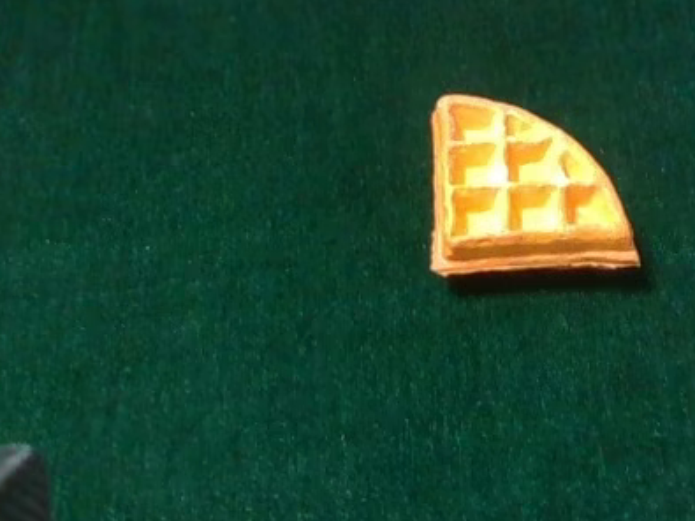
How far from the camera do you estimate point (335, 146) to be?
1.655 feet

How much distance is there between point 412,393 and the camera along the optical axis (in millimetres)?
439

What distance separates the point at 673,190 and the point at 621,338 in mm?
77

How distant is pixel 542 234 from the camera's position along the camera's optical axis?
0.430 meters

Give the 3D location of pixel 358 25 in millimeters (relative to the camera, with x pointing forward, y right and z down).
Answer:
(541, 5, -119)

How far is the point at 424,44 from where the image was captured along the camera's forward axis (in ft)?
1.736

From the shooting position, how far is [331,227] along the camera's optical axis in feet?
1.584

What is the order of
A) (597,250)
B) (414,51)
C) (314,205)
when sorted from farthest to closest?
(414,51), (314,205), (597,250)

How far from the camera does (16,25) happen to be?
0.566m

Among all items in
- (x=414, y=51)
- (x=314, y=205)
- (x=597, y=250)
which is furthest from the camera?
(x=414, y=51)

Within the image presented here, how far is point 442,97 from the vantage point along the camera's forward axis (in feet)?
1.678

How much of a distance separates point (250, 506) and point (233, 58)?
229mm

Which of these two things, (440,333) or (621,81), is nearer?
(440,333)

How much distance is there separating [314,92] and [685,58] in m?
0.180

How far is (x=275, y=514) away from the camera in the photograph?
0.421 m

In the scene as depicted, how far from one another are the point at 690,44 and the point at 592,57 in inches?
1.87

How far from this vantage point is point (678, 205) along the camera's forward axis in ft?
1.531

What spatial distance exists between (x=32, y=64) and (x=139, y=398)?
0.652ft

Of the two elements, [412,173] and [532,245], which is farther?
[412,173]

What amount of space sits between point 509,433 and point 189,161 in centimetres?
20.0

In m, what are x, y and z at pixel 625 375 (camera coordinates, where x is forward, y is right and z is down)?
(0.431, 0.113, 0.047)

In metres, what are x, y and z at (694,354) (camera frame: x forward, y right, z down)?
(0.431, 0.141, 0.038)

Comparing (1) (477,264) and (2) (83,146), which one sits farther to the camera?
(2) (83,146)
